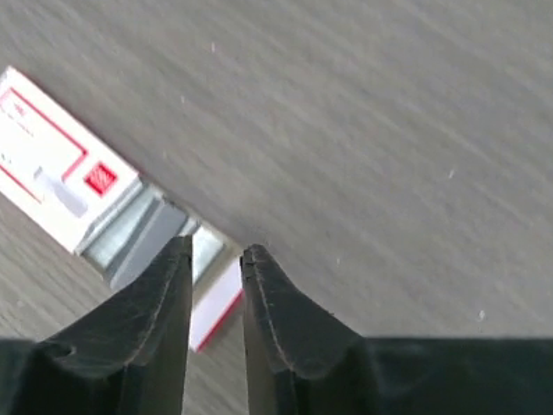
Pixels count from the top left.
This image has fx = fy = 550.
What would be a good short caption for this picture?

A gripper reaches toward a white-and-red package on a grey, wood-grained surface.

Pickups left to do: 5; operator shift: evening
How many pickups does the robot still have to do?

The robot still has 5 pickups left to do.

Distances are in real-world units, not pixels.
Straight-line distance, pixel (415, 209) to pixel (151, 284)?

13 centimetres.

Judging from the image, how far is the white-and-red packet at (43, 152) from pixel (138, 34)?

6 centimetres.

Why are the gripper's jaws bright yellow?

The gripper's jaws aren't yellow; they're black.

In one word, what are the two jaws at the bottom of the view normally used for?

Gripping

